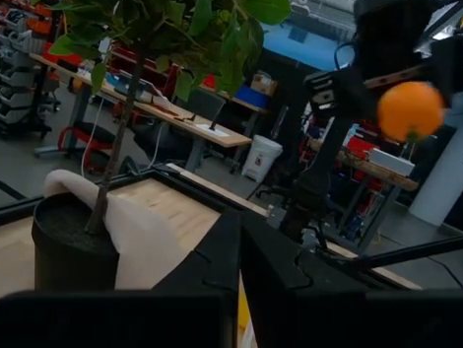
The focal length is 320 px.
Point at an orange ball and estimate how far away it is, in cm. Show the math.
Pixel: (410, 109)
Edges: (412, 81), (412, 141)
Apparent size = 141 - 81 = 60 px
True size ≈ 5.8 cm
Depth = focal length × true size / apparent size = 320 × 5.8 / 60 = 30.9 cm
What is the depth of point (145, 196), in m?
0.729
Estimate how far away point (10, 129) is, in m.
3.374
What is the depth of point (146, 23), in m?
0.289
